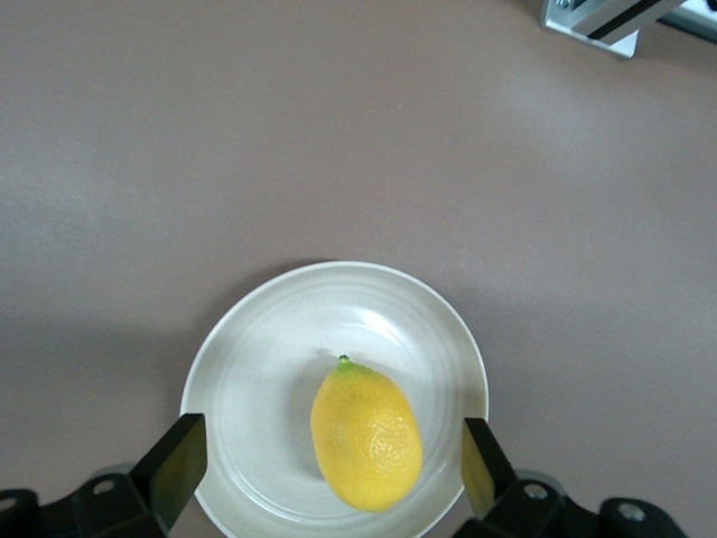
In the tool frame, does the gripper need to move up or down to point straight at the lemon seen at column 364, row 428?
down
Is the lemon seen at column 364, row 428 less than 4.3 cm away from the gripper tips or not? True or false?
false
